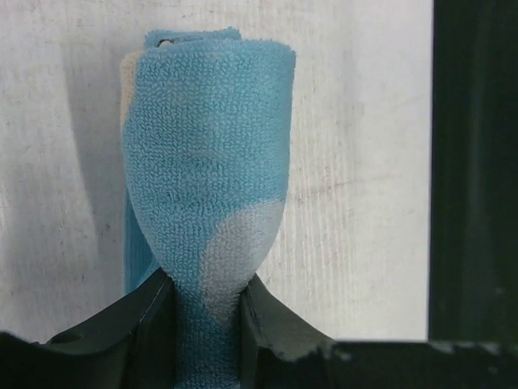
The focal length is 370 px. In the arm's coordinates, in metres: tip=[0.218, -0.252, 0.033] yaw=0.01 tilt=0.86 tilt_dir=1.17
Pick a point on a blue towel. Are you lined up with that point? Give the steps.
Blue towel: at (207, 102)
Where the gripper would land if it went straight down: (188, 259)
Gap right in the image ≈ -0.016 m, after correcting for the viewing angle (in raw pixels, the point is right of the landing spot)
Gap up in the image ≈ 0.056 m
Image right, in the arm's axes = (cos(yaw), sin(yaw)) = (cos(0.01), sin(0.01)) = (1.000, 0.010)
Image up, in the arm's axes = (-sin(yaw), cos(yaw)) = (-0.010, 1.000)
Move = gap right × image right + gap up × image up = -0.016 × (1.000, 0.010) + 0.056 × (-0.010, 1.000) = (-0.017, 0.056) m
Target = tip + move = (0.218, -0.252) + (-0.017, 0.056) = (0.201, -0.196) m
Length of the move = √((-0.017)² + 0.056²) = 0.059 m
Lined up (within 0.02 m)? 0.059 ≥ 0.02, so no
